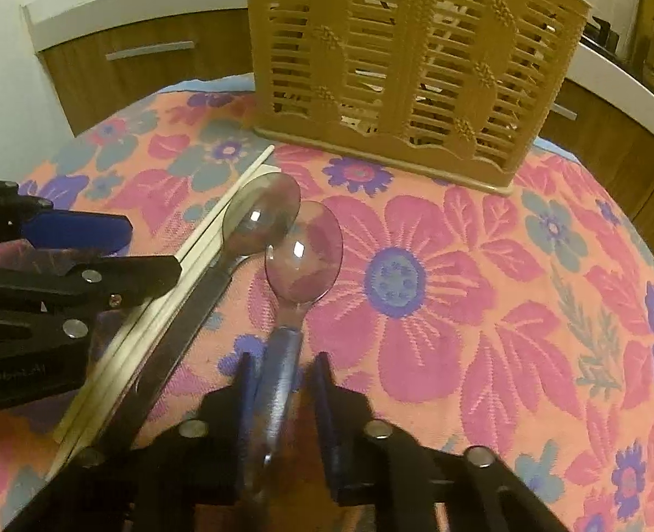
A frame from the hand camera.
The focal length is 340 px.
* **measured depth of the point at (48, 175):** 18.6 cm
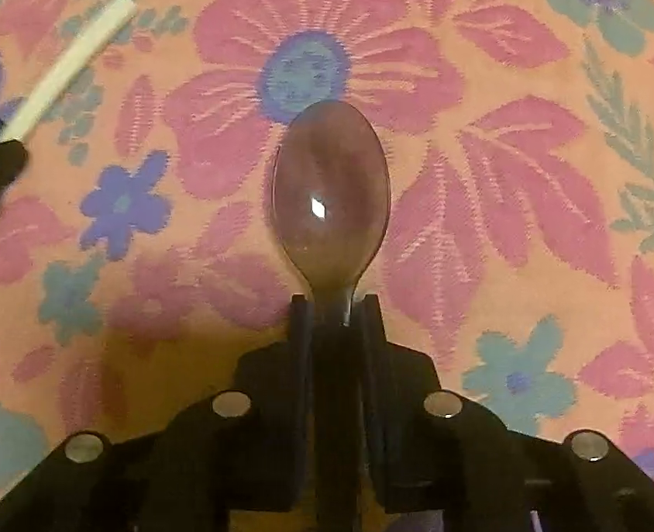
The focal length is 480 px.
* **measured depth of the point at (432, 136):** 14.3 cm
